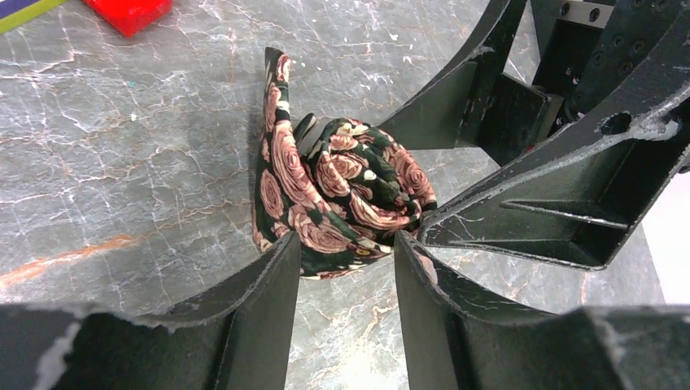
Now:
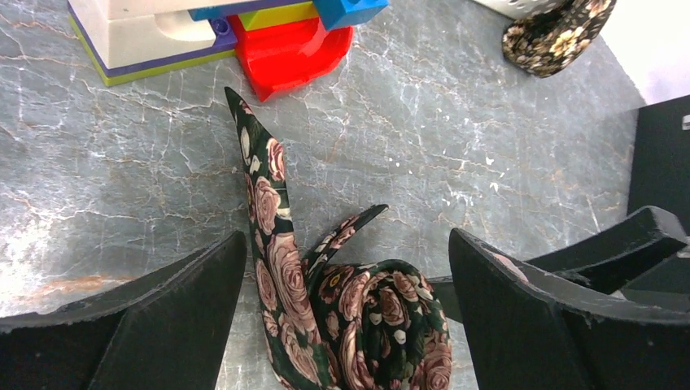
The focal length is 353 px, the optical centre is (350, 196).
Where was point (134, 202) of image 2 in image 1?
[38, 180]
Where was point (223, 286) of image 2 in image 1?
on the gripper
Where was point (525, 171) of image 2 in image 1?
[432, 37]
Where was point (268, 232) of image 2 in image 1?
moved
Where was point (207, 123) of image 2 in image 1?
[80, 77]
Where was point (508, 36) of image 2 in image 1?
out of view
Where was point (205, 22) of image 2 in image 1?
out of view
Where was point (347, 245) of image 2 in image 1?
hidden
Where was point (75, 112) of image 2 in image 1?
out of view
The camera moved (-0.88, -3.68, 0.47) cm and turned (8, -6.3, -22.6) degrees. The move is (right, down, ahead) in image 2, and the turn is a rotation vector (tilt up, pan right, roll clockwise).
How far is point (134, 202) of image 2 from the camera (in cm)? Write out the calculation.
Match in image 1: (38, 180)
Lens distortion: small
With the camera's turn undone = (38, 180) rotated by (-8, 6.3, 22.6) degrees = (123, 127)
Shift in y = 127 - 202 = -75 px
Pixels from centre = 127 - 196 = -69 px
Depth = (focal length * move down - pixels from centre * move ahead) / shift = (353 * (-3.68) - (-69) * 0.47) / (-75) = (-1299.04 - (-32.43)) / (-75) = -1266.61 / (-75) = 16.9 cm
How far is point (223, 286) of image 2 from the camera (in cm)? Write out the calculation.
Match in image 1: it moves with the camera, so can't triangulate
Estimated depth ~ 12.1 cm
